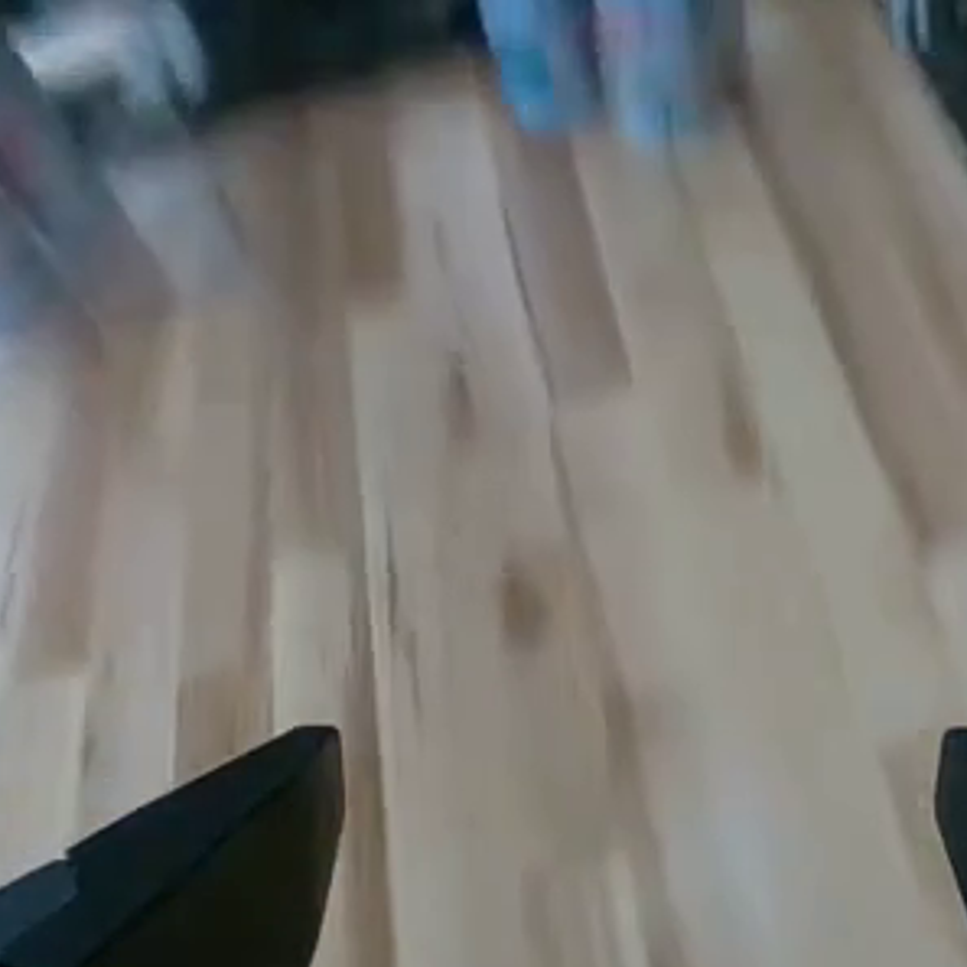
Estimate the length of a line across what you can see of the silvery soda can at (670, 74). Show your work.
True size ≈ 7.3 cm
Edges: (603, 74), (737, 74)
Size in pixels = 737 − 603 = 134 px
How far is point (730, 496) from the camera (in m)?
0.443
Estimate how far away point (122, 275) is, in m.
0.604
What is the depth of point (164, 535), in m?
0.497
